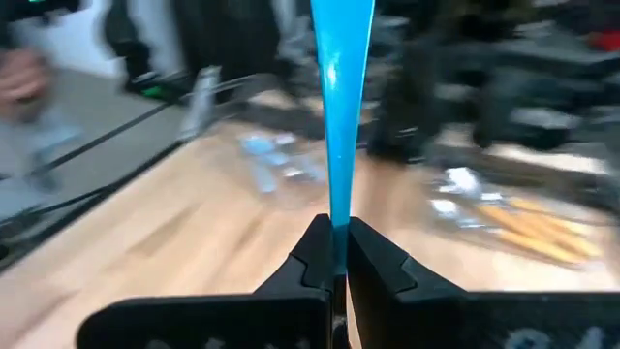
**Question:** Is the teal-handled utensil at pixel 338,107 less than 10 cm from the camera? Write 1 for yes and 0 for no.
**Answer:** 1

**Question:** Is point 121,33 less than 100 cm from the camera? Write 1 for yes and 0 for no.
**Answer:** 1

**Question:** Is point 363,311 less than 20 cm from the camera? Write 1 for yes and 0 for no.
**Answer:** 1

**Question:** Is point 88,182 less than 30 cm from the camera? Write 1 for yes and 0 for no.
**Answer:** 0

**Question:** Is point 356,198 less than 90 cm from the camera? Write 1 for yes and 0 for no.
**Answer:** 1

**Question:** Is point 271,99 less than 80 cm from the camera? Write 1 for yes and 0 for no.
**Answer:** 1

